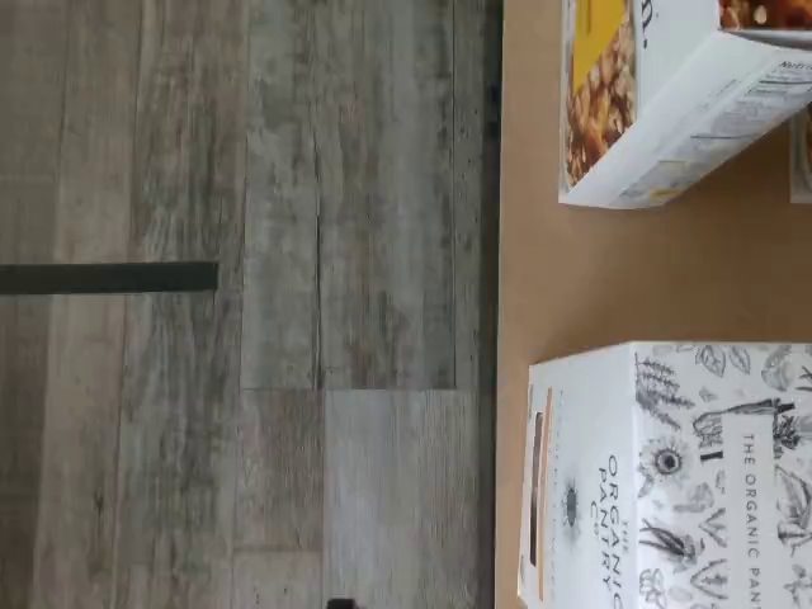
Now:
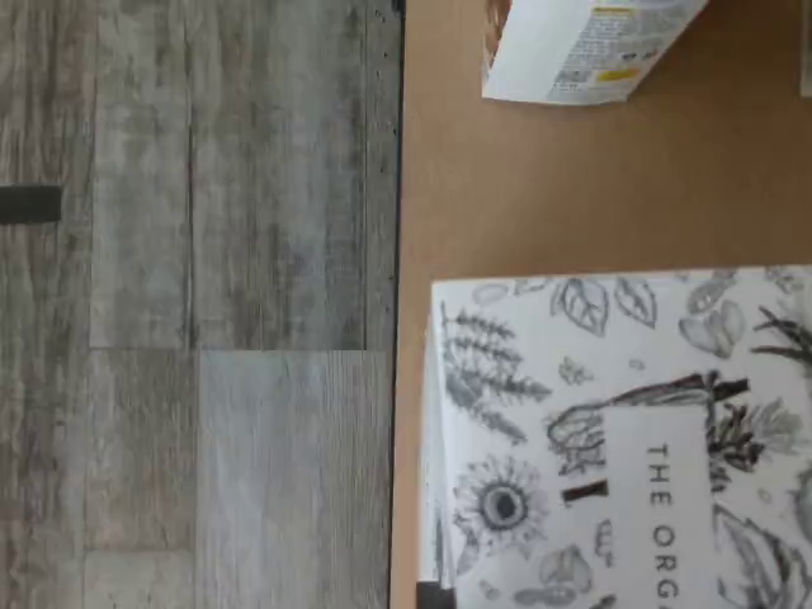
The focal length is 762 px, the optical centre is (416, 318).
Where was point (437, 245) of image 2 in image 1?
[527, 310]
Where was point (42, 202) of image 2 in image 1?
[202, 274]
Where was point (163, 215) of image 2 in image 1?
[297, 284]
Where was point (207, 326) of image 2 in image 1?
[331, 371]
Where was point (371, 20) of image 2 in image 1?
[457, 136]
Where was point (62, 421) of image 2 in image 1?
[217, 447]
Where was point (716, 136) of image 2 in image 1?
[729, 232]
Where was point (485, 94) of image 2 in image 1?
[561, 200]
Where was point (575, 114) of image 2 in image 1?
[627, 215]
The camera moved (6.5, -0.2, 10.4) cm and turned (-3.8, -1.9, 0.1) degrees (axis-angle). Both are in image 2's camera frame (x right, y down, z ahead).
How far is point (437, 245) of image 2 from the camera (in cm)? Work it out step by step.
Same point in image 1: (527, 310)
Lens distortion: small
With the camera's turn undone = (527, 310) rotated by (3.8, 1.9, -0.1) degrees = (553, 259)
Shift in x = 553 - 437 = 116 px
Pixels from centre = 553 - 416 = 137 px
Depth = (focal length × move right - pixels from centre × move ahead) / shift = (762 × 6.5 - 137 × 10.4) / 116 = (4953 - 1424.8) / 116 = 3528.2 / 116 = 30.4 cm
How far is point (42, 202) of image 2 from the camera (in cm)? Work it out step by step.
Same point in image 1: (202, 274)
Lens distortion: small
With the camera's turn undone = (202, 274) rotated by (3.8, 1.9, -0.1) degrees = (228, 224)
Shift in x = 228 - 42 = 186 px
Pixels from centre = 228 - 416 = -188 px
Depth = (focal length × move right - pixels from centre × move ahead) / shift = (762 × 6.5 - (-188) × 10.4) / 186 = (4953 - (-1955.2)) / 186 = 6908.2 / 186 = 37.1 cm
